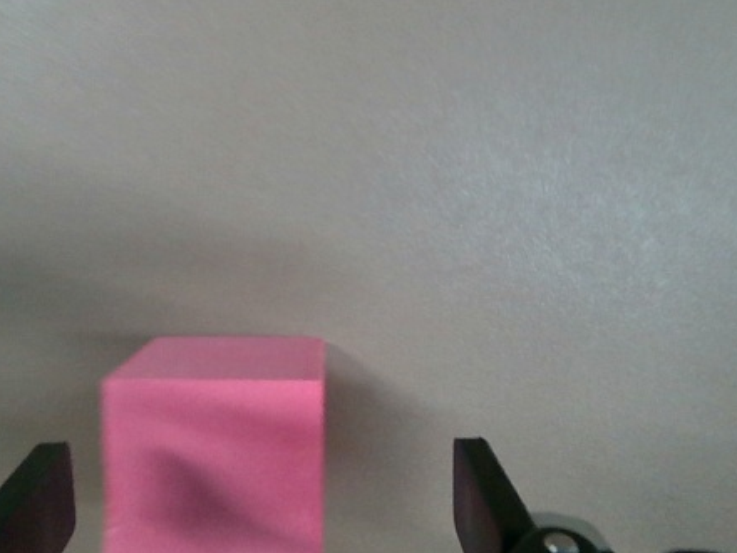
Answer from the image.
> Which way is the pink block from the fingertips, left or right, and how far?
left by 1.4cm
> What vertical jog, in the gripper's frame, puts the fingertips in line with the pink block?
up by 0.6cm
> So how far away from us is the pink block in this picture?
16.8cm
